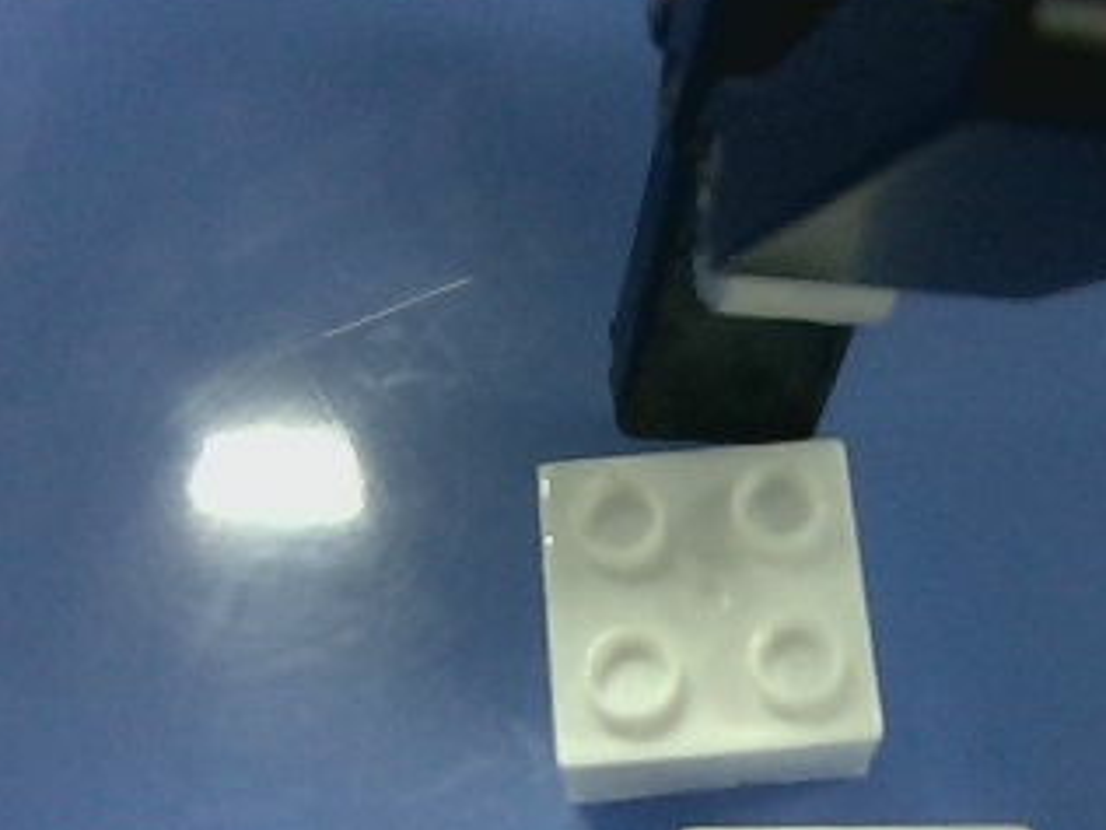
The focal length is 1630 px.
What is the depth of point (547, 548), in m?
0.16
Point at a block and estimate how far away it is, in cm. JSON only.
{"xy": [705, 576], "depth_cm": 16.3}
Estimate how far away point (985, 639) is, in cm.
18.4
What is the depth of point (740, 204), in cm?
11.4
